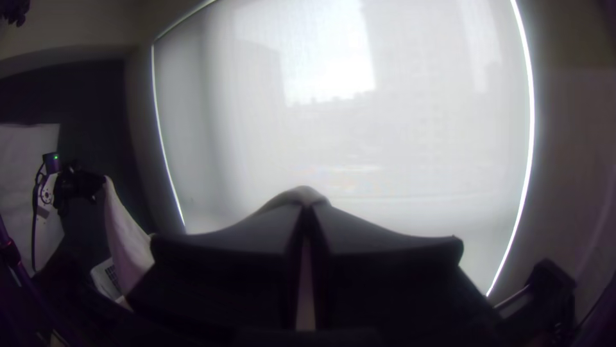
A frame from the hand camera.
Find how much deeper the spot at pixel (151,171) is than the spot at pixel (348,45) in this image. (Unit: inches) -> Looks like 25.7 inches.
Would the spot at pixel (181,156) be farther from the viewpoint than the spot at pixel (236,98)? Answer yes or no. -> yes
What's the camera-distance offset of the spot at pixel (357,205) beyond the spot at pixel (457,97)? (Unit: inches) -> 8.7 inches more distance.
How far into the scene is the spot at pixel (180,116), counting from the camera? (Unit: inches) -> Around 41.4 inches.
I'd like to know the distance between the spot at pixel (236,98) and the spot at pixel (151,171). (Unit: inches) -> They're about 41.3 inches apart.
Distance, the spot at pixel (180,116) to the spot at pixel (348,45)? (Unit: inches) -> That's roughly 36.4 inches.
